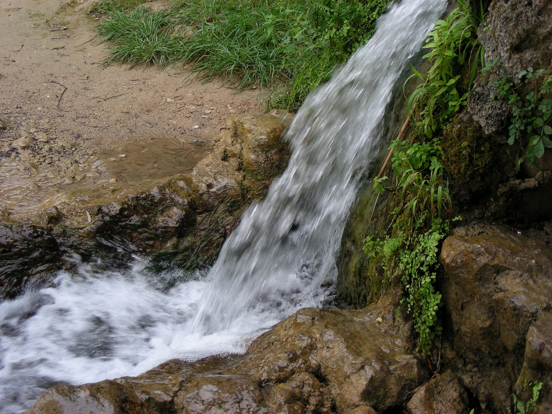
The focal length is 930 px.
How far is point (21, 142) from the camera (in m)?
3.48
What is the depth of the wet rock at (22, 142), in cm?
350.0
